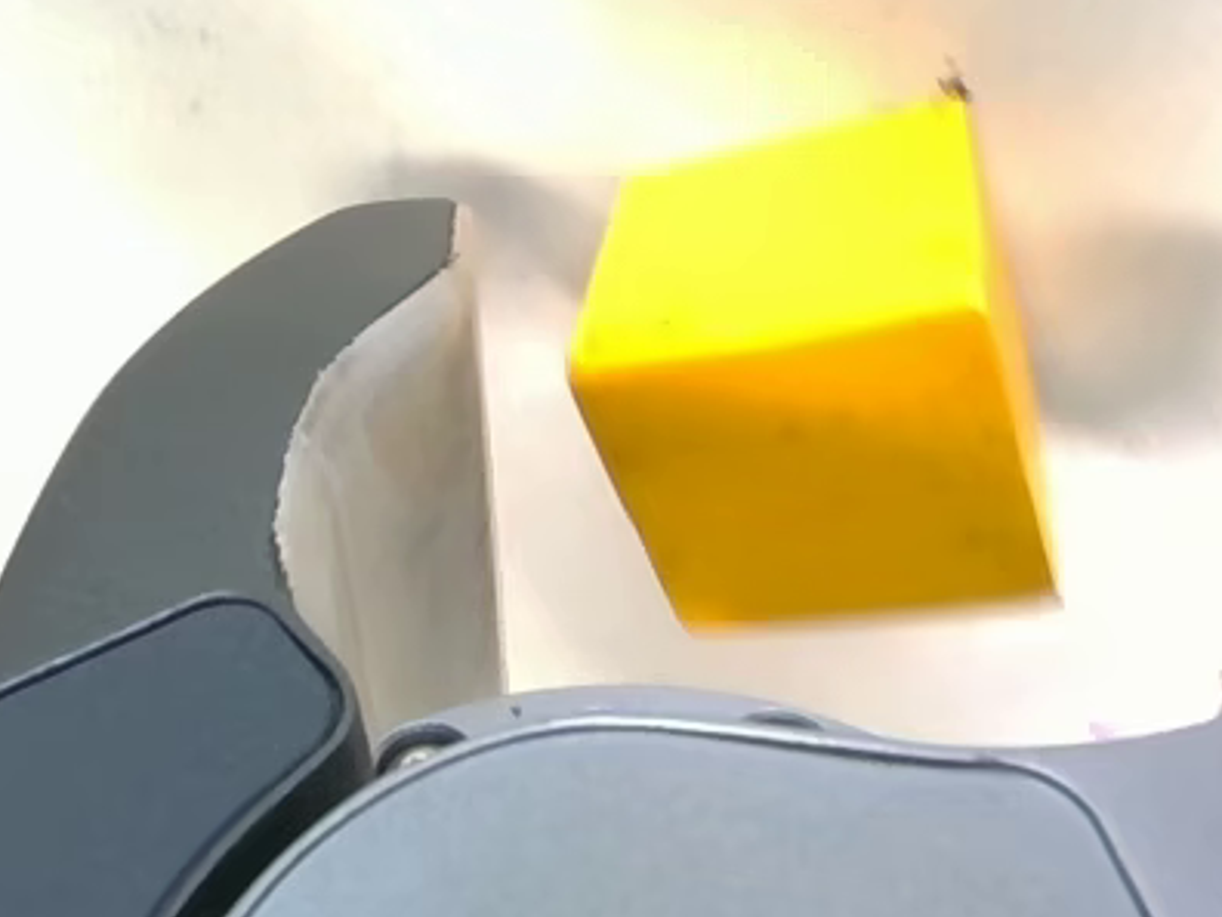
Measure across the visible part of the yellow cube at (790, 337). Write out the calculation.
Actual size: about 5.3 cm
Edge pixels: (747, 151), (854, 611)
Apparent size = sqrt((854 - 747)^2 + (611 - 151)^2) = 472 px
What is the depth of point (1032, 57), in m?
0.130
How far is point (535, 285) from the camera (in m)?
0.166
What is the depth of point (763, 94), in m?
0.142
